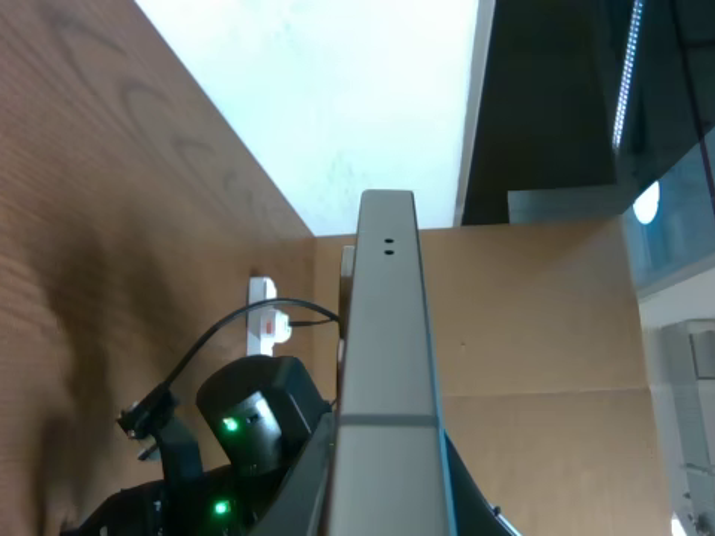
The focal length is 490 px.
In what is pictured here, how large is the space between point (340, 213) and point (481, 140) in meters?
0.40

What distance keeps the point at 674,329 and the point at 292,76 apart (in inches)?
126.74

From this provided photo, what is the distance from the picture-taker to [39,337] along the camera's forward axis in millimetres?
373

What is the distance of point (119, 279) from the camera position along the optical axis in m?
0.47

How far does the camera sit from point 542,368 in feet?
3.44

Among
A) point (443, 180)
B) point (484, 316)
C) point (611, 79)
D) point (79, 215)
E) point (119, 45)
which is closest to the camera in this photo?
point (79, 215)

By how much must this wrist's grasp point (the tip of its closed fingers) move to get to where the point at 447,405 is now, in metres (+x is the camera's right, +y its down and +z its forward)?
(0.197, 0.274, 0.974)

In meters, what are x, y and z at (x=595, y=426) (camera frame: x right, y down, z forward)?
(0.511, 0.342, 1.001)

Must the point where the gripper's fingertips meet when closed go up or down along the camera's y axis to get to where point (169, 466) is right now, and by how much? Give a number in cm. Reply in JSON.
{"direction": "down", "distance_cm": 11.2}

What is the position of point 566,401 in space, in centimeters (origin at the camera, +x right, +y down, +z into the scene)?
(45.8, 29.1, 102.3)

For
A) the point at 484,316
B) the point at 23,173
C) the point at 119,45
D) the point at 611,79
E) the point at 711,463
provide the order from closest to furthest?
the point at 23,173
the point at 119,45
the point at 611,79
the point at 484,316
the point at 711,463

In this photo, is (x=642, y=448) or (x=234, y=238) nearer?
(x=234, y=238)

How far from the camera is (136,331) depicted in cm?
49.2

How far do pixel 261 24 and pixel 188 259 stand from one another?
0.937 feet

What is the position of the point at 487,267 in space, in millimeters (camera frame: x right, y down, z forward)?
(311, -2, 1130)

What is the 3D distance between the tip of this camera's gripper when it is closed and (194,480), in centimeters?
30.8

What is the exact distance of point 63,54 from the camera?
16.14 inches

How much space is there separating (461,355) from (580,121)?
55.5 cm

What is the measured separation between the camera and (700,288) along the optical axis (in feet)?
7.00

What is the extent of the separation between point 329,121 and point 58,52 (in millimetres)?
394

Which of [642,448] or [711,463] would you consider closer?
[642,448]

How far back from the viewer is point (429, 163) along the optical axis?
0.88m

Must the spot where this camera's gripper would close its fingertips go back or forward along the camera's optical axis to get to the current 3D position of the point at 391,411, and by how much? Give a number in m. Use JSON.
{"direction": "back", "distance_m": 0.021}

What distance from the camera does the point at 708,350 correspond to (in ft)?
9.30

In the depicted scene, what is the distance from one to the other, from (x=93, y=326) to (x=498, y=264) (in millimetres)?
896

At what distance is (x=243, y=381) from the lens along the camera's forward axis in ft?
1.02

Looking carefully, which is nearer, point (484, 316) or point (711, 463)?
point (484, 316)
